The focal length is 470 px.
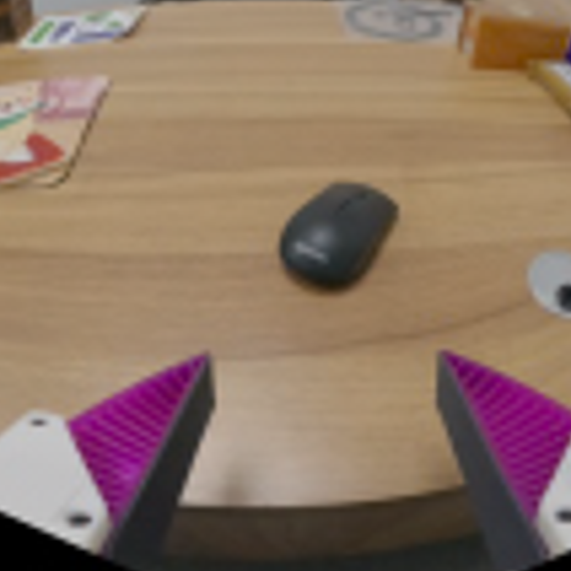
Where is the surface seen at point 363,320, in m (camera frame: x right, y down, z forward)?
(0.051, 0.024, 0.311)

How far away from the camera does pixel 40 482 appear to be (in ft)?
0.274

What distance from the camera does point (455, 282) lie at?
328 millimetres

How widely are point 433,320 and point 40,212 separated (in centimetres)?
32.7

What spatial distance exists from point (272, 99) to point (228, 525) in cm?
41.0

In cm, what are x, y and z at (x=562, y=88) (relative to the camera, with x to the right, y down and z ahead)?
(34.2, -22.8, 47.0)

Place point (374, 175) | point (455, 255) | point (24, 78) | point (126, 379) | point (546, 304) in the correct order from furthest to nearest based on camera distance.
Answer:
1. point (24, 78)
2. point (374, 175)
3. point (455, 255)
4. point (546, 304)
5. point (126, 379)

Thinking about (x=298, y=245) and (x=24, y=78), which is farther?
(x=24, y=78)

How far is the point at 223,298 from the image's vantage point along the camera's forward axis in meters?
0.321

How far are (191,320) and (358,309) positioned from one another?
0.111m

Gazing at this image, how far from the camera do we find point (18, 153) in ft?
1.357

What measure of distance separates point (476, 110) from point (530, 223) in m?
0.182

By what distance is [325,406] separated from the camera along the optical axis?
0.274m

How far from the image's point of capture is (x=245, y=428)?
0.265m

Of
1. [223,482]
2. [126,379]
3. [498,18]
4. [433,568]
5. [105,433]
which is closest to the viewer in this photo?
[105,433]

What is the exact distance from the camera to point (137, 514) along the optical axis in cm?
8.9

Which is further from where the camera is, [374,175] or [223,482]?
[374,175]

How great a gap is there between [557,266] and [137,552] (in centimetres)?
35.6

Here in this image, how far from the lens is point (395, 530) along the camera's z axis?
313mm

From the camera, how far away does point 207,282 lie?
12.94 inches

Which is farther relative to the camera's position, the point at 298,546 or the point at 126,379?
the point at 298,546

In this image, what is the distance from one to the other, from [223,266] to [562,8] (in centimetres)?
96.6

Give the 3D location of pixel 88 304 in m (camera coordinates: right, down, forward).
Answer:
(-0.138, 0.019, 0.313)
